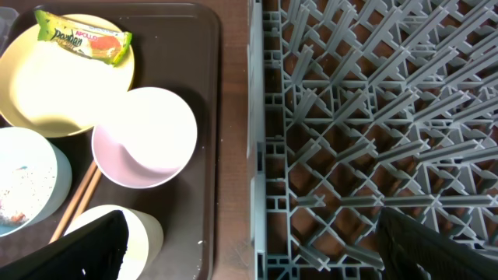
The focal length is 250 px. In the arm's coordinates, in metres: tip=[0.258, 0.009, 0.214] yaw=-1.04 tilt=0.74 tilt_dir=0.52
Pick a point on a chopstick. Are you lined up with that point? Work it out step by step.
Chopstick: pixel (89, 175)
Where the gripper would land if lowered straight down: (245, 223)
Error right in the picture ~ -0.197 m
Error up in the picture ~ 0.056 m
Picture right, in the arm's axes = (cos(yaw), sin(yaw)) = (cos(-1.04), sin(-1.04)) = (0.506, -0.862)
Picture up, in the arm's axes = (-sin(yaw), cos(yaw)) = (0.862, 0.506)
Move = error right * picture right + error up * picture up = -0.197 * (0.506, -0.862) + 0.056 * (0.862, 0.506) = (-0.051, 0.198) m
New position = tip + move = (0.258, 0.009) + (-0.051, 0.198) = (0.207, 0.207) m
Length of the move = sqrt((-0.051)**2 + 0.198**2) = 0.204 m
Lined up (within 0.02 m)? 0.204 >= 0.02, so no
